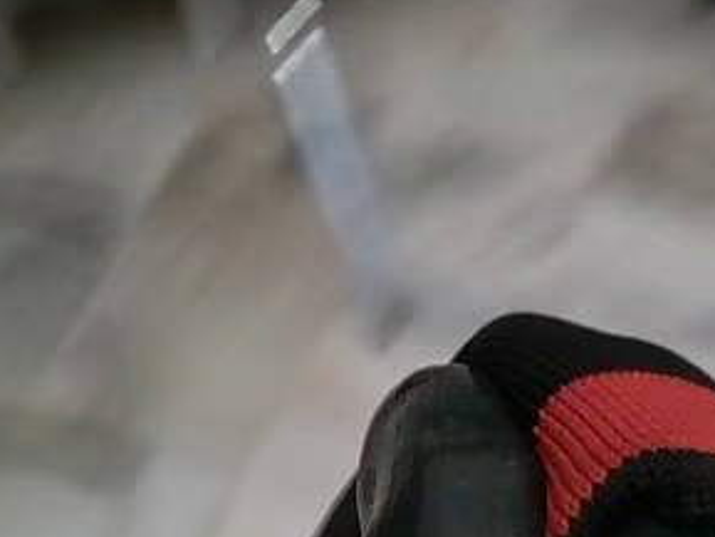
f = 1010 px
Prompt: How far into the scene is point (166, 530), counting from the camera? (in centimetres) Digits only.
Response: 100.2

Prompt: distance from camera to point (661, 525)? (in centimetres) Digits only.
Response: 6.1

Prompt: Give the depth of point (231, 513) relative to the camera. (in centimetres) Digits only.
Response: 100.8

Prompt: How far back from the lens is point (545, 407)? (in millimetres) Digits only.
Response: 76

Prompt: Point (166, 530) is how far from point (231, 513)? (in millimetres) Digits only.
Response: 64

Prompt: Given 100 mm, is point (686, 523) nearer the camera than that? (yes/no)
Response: Yes

